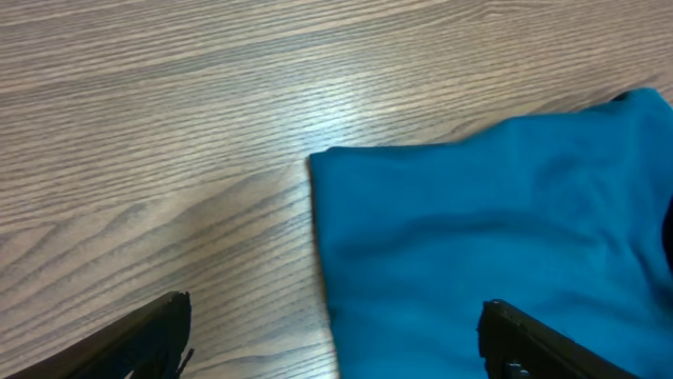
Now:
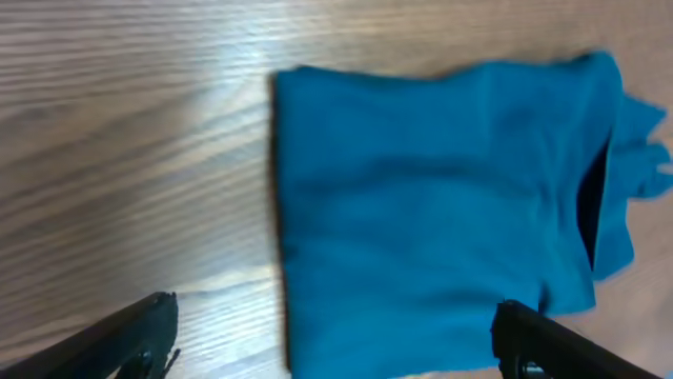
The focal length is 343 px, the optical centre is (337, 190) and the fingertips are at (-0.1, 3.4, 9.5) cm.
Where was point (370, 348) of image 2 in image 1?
out of view
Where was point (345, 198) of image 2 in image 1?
[382, 259]
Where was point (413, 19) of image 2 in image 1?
[432, 94]
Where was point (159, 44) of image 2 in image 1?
[221, 147]
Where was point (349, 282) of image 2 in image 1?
[394, 342]
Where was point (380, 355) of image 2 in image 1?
out of view
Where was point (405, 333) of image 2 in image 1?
out of view
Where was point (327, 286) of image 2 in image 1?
[372, 347]
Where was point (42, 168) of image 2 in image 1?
[139, 249]
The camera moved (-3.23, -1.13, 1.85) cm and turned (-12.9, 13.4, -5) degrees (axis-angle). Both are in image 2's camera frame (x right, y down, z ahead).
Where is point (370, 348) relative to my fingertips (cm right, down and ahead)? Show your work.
In image 1: out of view, so can't triangulate
Depth ≈ 24.1 cm
Right of the camera = (x - centre x) · depth / focal length = (370 - 337) · 24.1 / 343 = 2.3 cm
Down from the camera = (y - centre y) · depth / focal length = (348 - 190) · 24.1 / 343 = 11.1 cm
From the fingertips = (right, down, depth) - fingertips = (2.3, 11.1, 24.1) - (-0.1, 3.4, 9.5) = (2.4, 7.7, 14.6) cm
Between the fingers? no
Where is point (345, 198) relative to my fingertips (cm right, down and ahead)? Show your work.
In image 1: (382, 259)
Lens distortion: small
With the camera's turn undone = (382, 259) rotated by (12.9, -13.4, 5) degrees = (298, 181)
Disparity in x = 298 - 345 = -47 px
Pixels from centre = 298 - 337 = -39 px
Depth = (focal length · move right - pixels from centre · move ahead) / disparity = (343 · (-3.23) - (-39) · 1.85) / (-47) = (-1107.89 - (-72.15)) / (-47) = -1035.74 / (-47) = 22.0 cm
Right of the camera = (x - centre x) · depth / focal length = (345 - 337) · 22.0 / 343 = 0.5 cm
Down from the camera = (y - centre y) · depth / focal length = (198 - 190) · 22.0 / 343 = 0.5 cm
From the fingertips = (right, down, depth) - fingertips = (0.5, 0.5, 22.0) - (-0.1, 3.4, 9.5) = (0.6, -2.9, 12.5) cm
Between the fingers? no
